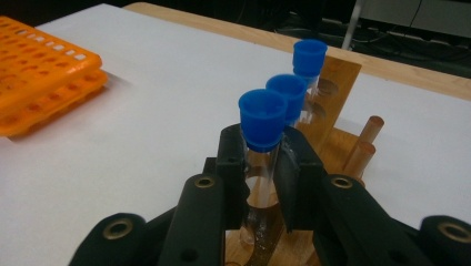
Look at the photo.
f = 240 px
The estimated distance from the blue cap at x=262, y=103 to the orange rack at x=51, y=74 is 27.4 cm.
